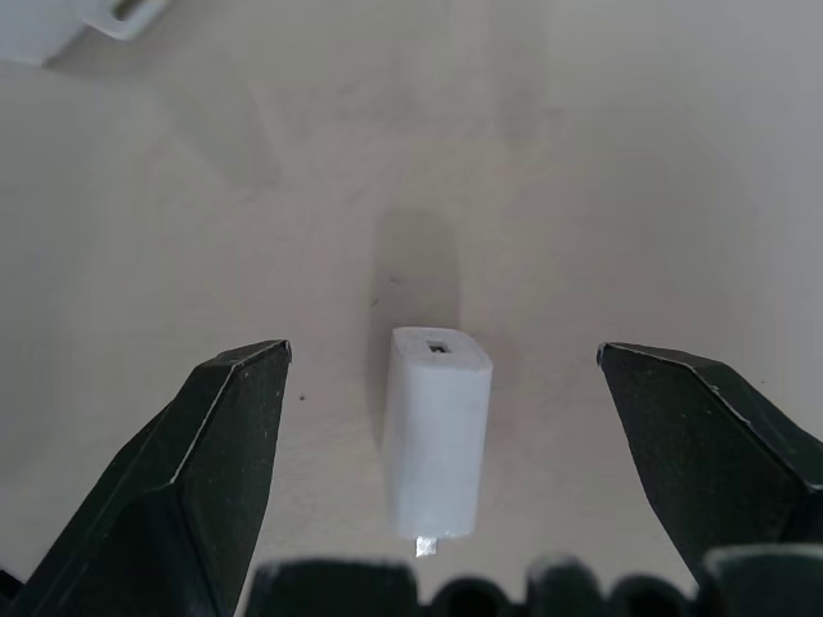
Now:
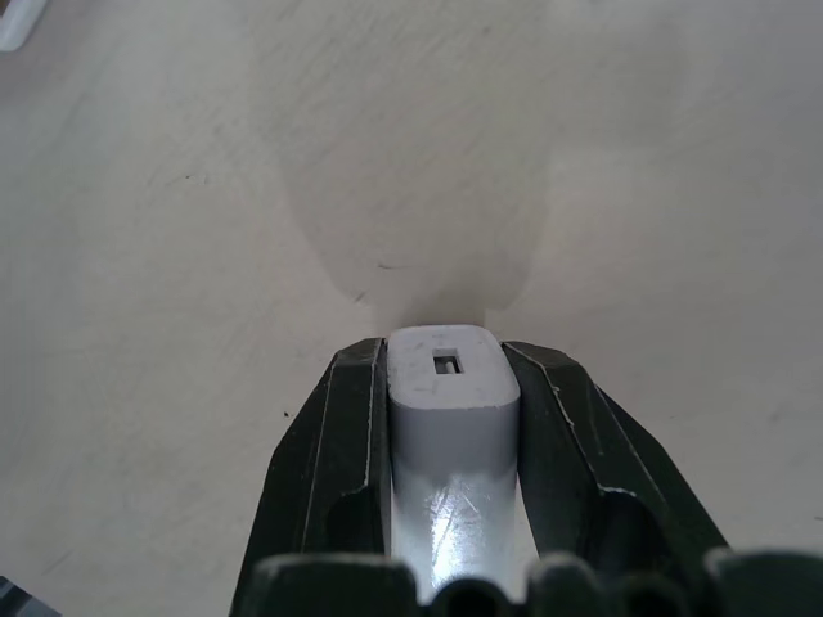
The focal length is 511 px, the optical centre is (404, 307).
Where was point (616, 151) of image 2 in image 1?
[560, 174]
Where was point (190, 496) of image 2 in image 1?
hidden
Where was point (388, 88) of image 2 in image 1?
[413, 115]
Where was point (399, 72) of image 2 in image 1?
[421, 105]
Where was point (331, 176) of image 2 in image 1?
[362, 174]
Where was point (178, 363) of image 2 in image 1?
[205, 325]
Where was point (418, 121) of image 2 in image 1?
[431, 140]
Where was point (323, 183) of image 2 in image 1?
[356, 179]
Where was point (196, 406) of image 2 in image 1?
hidden
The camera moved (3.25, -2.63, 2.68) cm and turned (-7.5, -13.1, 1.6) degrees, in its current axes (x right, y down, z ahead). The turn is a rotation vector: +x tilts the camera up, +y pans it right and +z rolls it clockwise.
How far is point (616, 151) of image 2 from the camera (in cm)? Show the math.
In image 1: (560, 174)
Lens distortion: small
With the camera's turn undone = (560, 174) rotated by (7.5, 13.1, -1.6) degrees = (706, 74)
Shift in x = 706 - 616 = 90 px
Pixels from centre = 706 - 404 = 302 px
Depth = (focal length * move right - pixels from centre * move ahead) / shift = (511 * 3.25 - 302 * 2.68) / 90 = (1660.75 - 809.36) / 90 = 851.39 / 90 = 9.5 cm
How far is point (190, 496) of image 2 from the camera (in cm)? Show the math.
In image 1: hidden, so can't triangulate
Depth by eye: about 14.1 cm
